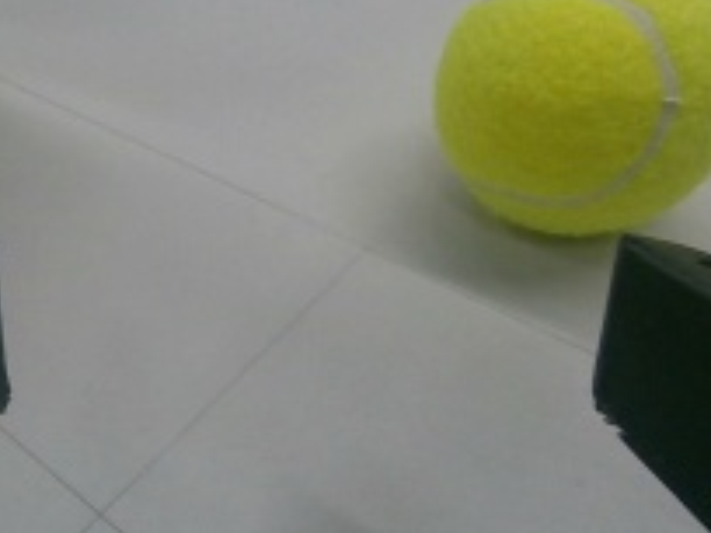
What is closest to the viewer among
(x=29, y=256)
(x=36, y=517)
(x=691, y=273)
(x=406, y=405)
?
(x=691, y=273)

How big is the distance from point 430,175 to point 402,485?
9.8 cm

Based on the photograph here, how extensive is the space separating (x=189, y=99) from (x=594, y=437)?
0.525 ft

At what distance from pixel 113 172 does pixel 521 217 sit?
0.115 meters

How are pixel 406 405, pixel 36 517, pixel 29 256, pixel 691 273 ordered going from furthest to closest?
pixel 29 256 → pixel 406 405 → pixel 36 517 → pixel 691 273

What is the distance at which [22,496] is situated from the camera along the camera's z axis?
0.143 m

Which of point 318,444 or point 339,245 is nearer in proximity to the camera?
point 318,444

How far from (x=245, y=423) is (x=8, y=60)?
7.27 inches

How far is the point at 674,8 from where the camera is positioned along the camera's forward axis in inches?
6.42

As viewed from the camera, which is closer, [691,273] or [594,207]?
[691,273]

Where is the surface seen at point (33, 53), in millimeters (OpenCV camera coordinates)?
(-121, -80, 266)

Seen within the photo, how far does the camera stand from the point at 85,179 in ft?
0.705

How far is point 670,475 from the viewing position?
9.5 cm

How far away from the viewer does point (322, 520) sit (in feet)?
0.476

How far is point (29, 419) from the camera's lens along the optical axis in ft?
0.511

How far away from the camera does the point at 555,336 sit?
0.181 meters

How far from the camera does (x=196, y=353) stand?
0.171 metres

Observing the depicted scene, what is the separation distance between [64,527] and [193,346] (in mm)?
49

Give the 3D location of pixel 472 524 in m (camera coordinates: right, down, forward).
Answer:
(0.021, 0.048, 0.147)

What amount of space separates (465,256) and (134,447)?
0.310 feet

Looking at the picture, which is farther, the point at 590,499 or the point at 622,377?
the point at 590,499

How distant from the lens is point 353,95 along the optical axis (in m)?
0.250

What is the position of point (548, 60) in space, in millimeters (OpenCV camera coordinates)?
(39, -42, 162)
